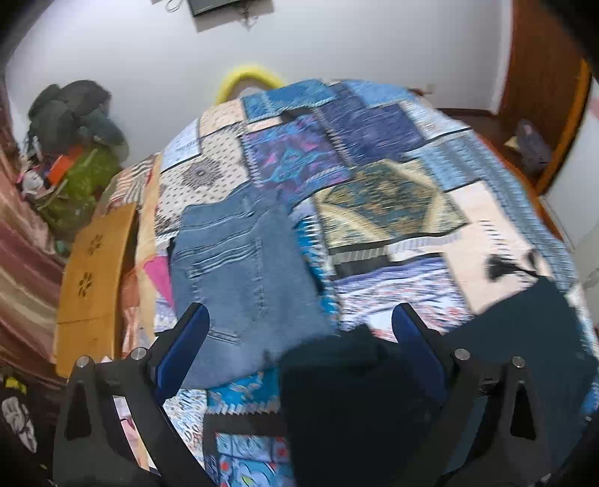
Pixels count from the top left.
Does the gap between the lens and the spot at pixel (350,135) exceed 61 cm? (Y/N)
N
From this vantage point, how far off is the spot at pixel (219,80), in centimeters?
approx. 100 cm
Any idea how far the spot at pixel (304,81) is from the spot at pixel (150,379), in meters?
approx. 0.78 m
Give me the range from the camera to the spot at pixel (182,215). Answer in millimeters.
approx. 383 mm
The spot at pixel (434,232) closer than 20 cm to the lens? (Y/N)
N
